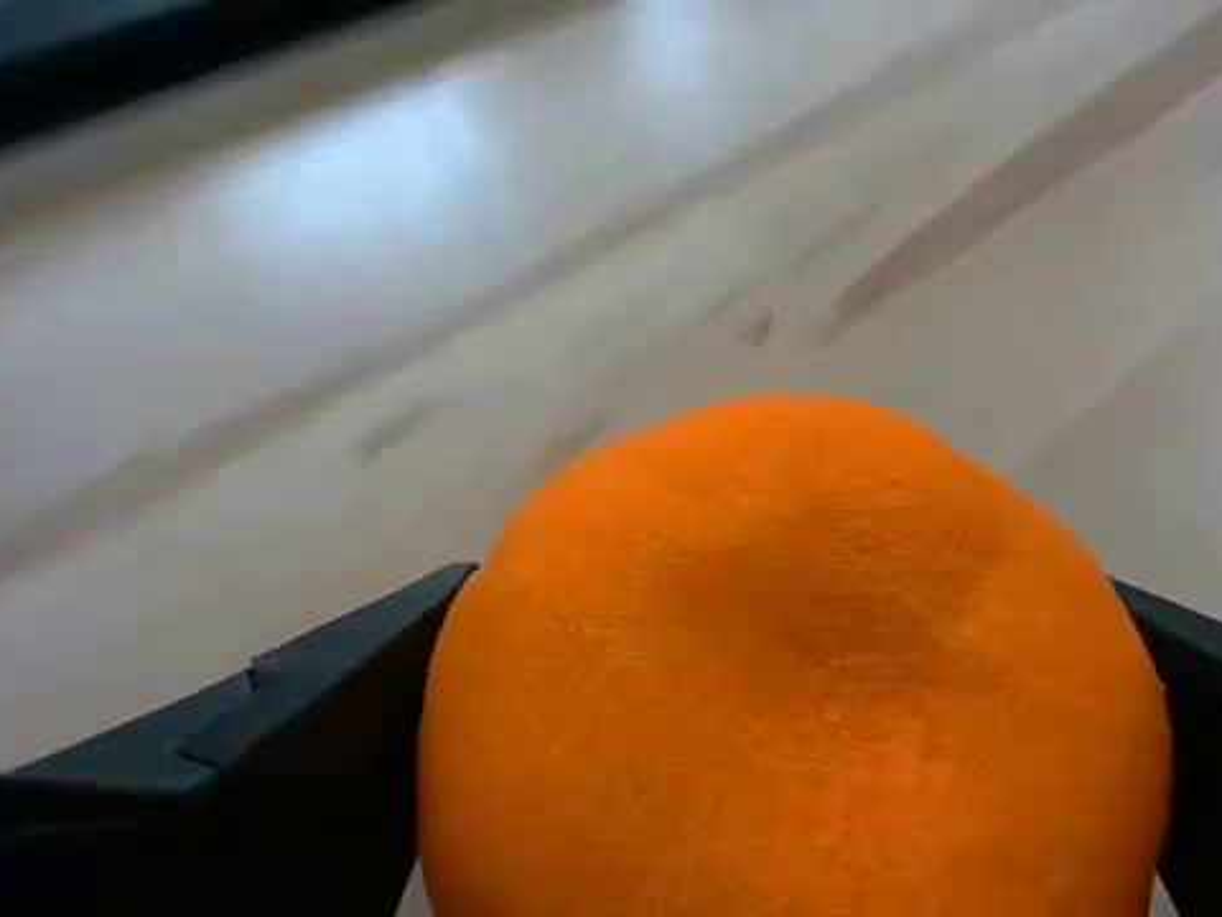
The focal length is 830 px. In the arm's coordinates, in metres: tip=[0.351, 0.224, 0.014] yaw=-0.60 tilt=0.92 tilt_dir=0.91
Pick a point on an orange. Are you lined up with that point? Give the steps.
Orange: pixel (795, 701)
Where the gripper would land if lowered vertically: (789, 608)
Gap right in the image ≈ -0.006 m
Gap up in the image ≈ -0.023 m
Image right, in the arm's axes = (cos(yaw), sin(yaw)) = (cos(-0.60), sin(-0.60)) = (0.825, -0.565)
Image up, in the arm's axes = (-sin(yaw), cos(yaw)) = (0.565, 0.825)
Move = gap right × image right + gap up × image up = -0.006 × (0.825, -0.565) + (-0.023) × (0.565, 0.825) = (-0.018, -0.016) m
Goal = tip + move = (0.351, 0.224) + (-0.018, -0.016) = (0.333, 0.208) m
Distance to move = √((-0.018)² + (-0.016)²) = 0.024 m
Lined up (within 0.02 m)? 0.024 ≥ 0.02, so no
